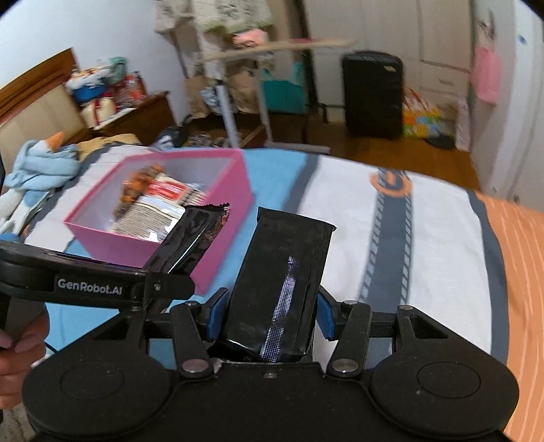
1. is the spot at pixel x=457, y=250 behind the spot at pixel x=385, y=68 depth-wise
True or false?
false
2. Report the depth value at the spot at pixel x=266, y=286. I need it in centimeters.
13 centimetres
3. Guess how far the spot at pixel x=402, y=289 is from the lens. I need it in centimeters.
27 centimetres
